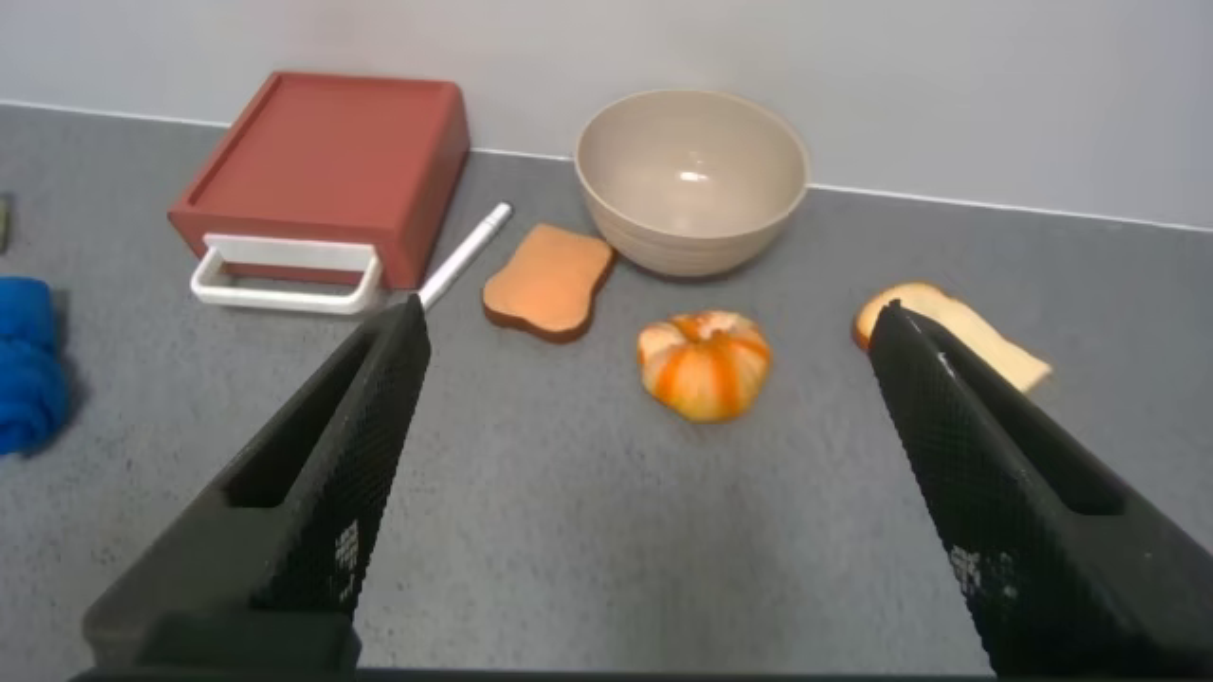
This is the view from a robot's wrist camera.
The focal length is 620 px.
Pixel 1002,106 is 10.3 centimeters above the tabletop.
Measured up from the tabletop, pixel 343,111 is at 7.3 centimeters.
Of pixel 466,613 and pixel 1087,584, pixel 1087,584 is higher.
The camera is 42.3 centimeters above the tabletop.
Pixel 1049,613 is 34.4 centimeters above the tabletop.
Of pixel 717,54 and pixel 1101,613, pixel 1101,613 is higher.
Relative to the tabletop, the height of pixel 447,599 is 0.0 centimeters.
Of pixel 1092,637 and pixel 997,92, pixel 1092,637 is higher.
